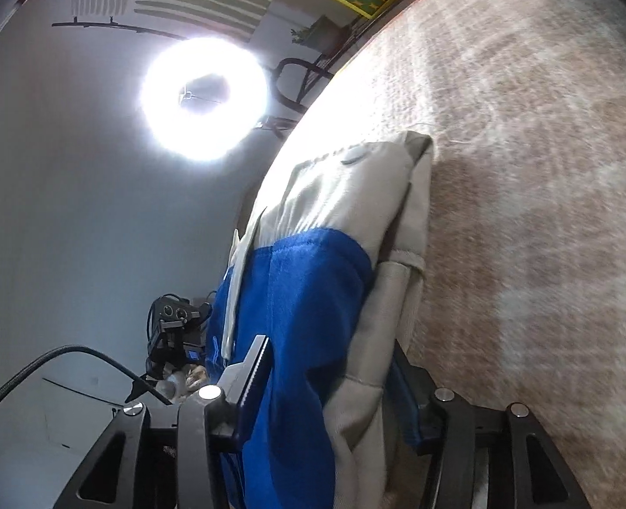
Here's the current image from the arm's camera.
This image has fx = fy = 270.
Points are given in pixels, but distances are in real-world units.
Measured point to point, the spot at pixel (x=510, y=279) and the spot at pixel (x=460, y=79) are 12 centimeters apart.
The distance separating the spot at pixel (x=312, y=341) and the spot at pixel (x=395, y=451) is roughly 6 centimeters.
The distance from the spot at pixel (x=257, y=241) to the spot at pixel (x=450, y=218) is 14 centimeters.
Comparing how far the spot at pixel (x=510, y=279) and the spot at pixel (x=460, y=79) are from the camera, the farther is the spot at pixel (x=460, y=79).
